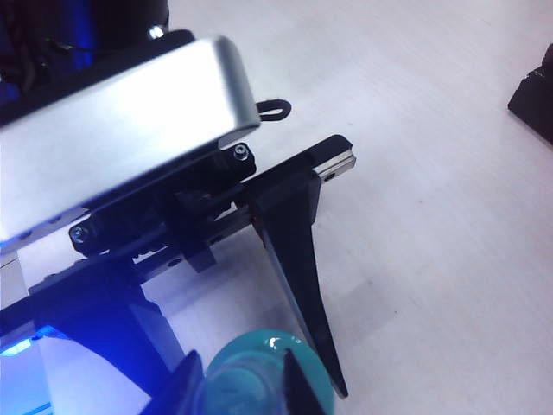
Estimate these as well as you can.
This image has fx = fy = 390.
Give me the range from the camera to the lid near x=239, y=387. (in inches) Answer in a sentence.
The lid near x=239, y=387 lies at roughly 3.8 inches from the camera.
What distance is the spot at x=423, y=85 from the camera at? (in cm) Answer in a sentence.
Measured from the camera, the spot at x=423, y=85 is 27.1 centimeters away.
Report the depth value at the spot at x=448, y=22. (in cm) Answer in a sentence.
The camera is separated from the spot at x=448, y=22 by 29.4 centimeters.
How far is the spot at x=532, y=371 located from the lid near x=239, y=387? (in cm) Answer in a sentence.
The actual distance between the spot at x=532, y=371 and the lid near x=239, y=387 is close to 16.0 centimeters.
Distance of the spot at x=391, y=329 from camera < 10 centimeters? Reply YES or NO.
NO
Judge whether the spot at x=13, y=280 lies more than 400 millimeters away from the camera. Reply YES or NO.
NO
